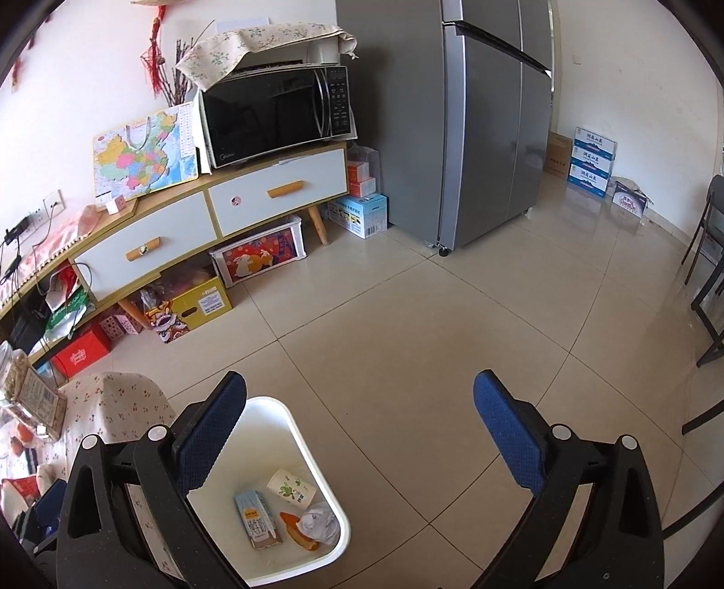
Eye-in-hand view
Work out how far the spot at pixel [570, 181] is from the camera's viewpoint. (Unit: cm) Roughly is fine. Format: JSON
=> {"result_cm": 188}
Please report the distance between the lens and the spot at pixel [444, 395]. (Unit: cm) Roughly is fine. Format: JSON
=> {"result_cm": 59}
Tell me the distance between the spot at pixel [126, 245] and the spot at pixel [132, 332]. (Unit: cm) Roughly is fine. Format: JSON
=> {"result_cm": 37}
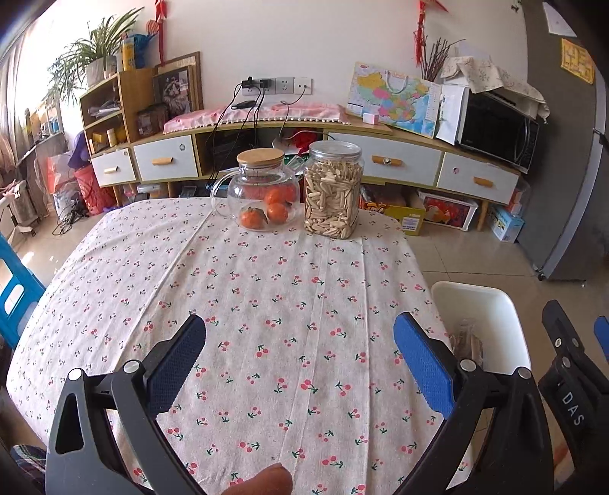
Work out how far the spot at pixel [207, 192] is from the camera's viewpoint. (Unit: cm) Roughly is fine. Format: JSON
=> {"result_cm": 102}
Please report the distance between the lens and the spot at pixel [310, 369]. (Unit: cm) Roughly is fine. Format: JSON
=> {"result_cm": 23}
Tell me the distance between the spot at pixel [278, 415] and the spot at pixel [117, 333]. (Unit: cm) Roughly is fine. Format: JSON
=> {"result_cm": 24}
